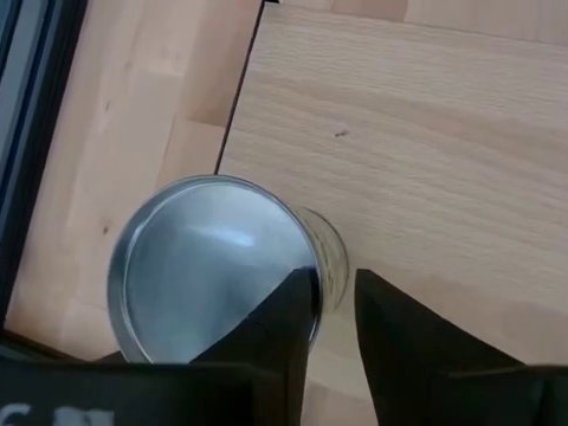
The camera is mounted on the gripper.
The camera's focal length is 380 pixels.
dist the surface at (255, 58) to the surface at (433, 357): 0.200 meters
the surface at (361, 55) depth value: 0.205 meters
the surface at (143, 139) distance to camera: 0.284 meters
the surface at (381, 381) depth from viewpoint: 0.080 meters
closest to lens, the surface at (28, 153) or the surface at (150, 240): The surface at (150, 240)
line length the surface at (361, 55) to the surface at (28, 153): 0.254 meters
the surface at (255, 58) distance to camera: 0.221 meters
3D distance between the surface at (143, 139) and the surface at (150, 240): 0.181 meters
